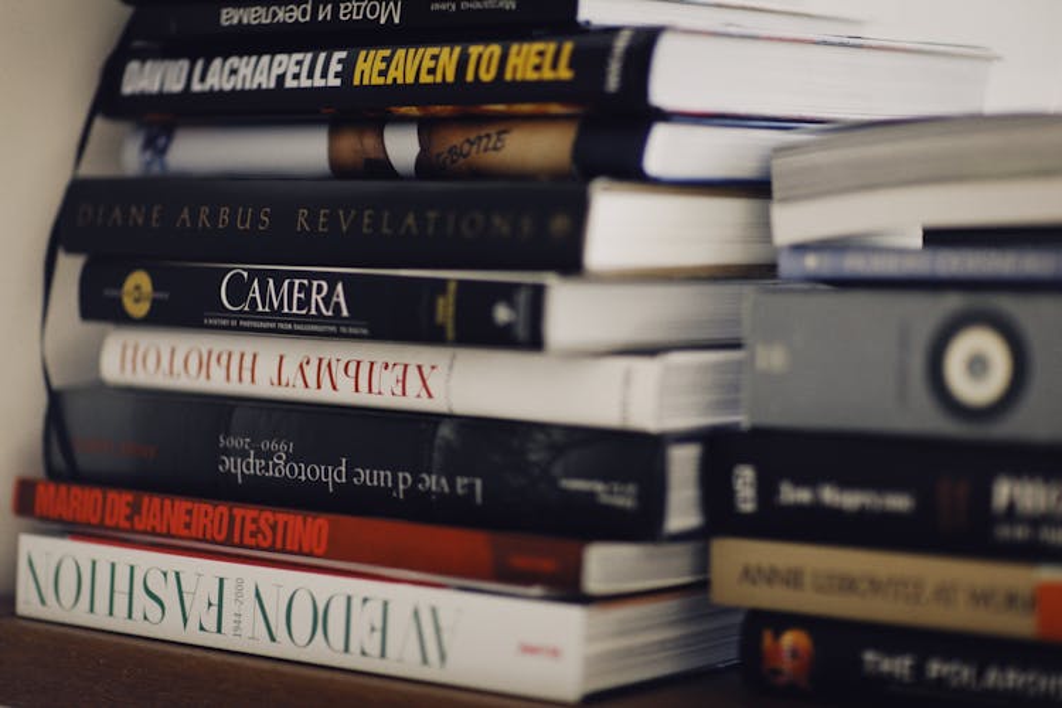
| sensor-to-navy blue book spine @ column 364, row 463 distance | 1.26m. |
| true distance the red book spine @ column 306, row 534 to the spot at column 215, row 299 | 0.14m. |
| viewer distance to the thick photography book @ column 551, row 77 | 1.20m. |
